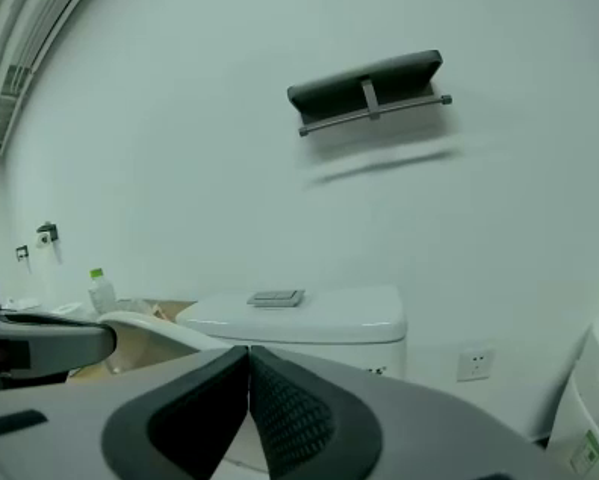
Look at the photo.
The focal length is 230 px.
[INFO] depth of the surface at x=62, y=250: 36.7 inches
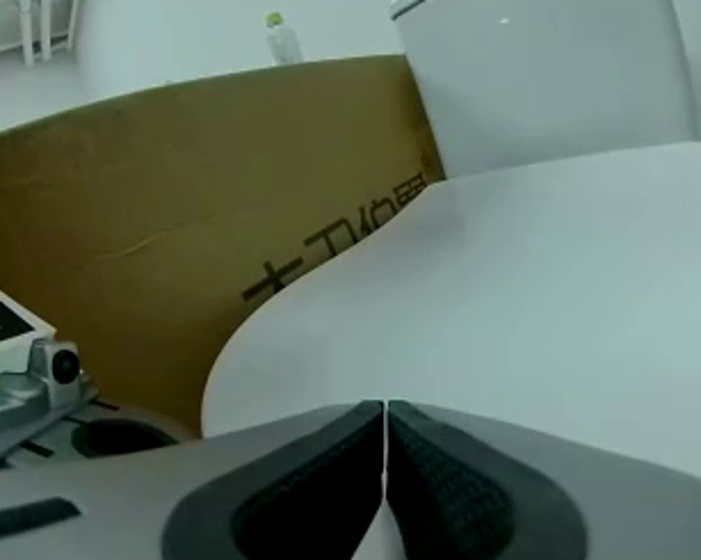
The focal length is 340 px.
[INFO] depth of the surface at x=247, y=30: 37.4 inches
